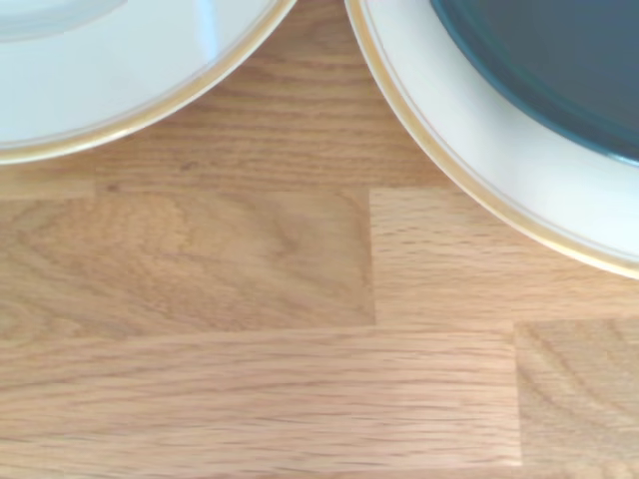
Work out how far the larger white plate at (520, 180) is from the camera's viewpoint. Answer in a sentence.
Looking through the camera, the larger white plate at (520, 180) is about 21.5 cm away.
Range to the point at (257, 147)? Answer in a sentence.
In this image, the depth of the point at (257, 147) is roughly 23.1 cm.
What distance is the point at (445, 411) from the camera at? Answer in a sentence.
The scene depth at the point at (445, 411) is 23.4 cm.
Would you say the point at (63, 220) sits under 9.5 cm away from the camera?
Nope.
depth from camera for the point at (451, 249)
Answer in a sentence.
The z-distance from the camera to the point at (451, 249) is 23.5 cm.
Tell me if the point at (527, 445) is beyond 46 cm from the camera.
Nope.
